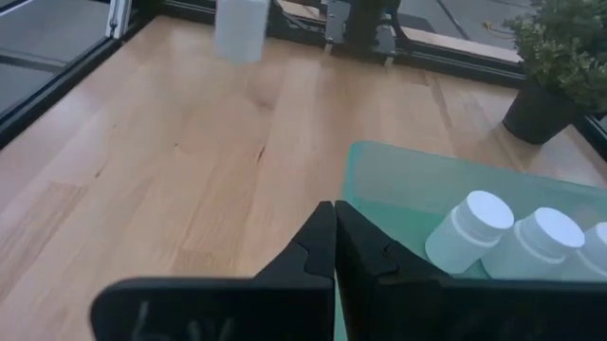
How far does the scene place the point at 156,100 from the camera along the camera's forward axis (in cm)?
36.2

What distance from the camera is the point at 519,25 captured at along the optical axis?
379mm

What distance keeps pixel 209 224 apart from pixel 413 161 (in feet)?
0.609

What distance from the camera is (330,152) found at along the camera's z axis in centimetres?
35.4

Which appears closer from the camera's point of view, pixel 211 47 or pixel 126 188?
pixel 126 188

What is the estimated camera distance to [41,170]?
0.882 feet

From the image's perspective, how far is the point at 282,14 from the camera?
1.674 ft

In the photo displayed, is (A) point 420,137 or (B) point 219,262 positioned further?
(A) point 420,137

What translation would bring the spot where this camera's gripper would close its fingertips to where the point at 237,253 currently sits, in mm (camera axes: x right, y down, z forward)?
(-63, 47, 139)

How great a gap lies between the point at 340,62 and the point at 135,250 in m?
0.412

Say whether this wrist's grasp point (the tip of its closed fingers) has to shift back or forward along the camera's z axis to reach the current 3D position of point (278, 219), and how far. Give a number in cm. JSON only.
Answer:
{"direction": "forward", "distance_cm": 16.8}

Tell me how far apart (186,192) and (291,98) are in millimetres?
201

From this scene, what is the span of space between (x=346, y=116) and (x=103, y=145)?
0.912ft

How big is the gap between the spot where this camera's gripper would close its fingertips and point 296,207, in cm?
18.2

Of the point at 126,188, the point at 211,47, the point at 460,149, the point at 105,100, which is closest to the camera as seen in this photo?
the point at 126,188

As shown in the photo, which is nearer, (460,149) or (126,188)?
(126,188)

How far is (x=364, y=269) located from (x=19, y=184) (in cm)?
31.3

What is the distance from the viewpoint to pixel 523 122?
433mm

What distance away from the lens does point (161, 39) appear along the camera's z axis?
463 mm

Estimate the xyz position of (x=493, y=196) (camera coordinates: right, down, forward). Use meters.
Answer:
(0.150, 0.020, 0.241)

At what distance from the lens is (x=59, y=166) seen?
275mm

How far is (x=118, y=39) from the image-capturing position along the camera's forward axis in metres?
0.437

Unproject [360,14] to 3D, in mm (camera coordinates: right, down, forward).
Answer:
(95, -257, 505)

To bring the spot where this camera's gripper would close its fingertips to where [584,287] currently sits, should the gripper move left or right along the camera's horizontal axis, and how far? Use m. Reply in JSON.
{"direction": "right", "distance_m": 0.022}

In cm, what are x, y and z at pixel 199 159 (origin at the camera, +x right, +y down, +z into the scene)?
(-10.4, -1.2, 31.0)

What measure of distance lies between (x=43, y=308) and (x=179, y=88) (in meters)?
0.270

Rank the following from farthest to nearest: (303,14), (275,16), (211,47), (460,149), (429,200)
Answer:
1. (303,14)
2. (275,16)
3. (211,47)
4. (460,149)
5. (429,200)
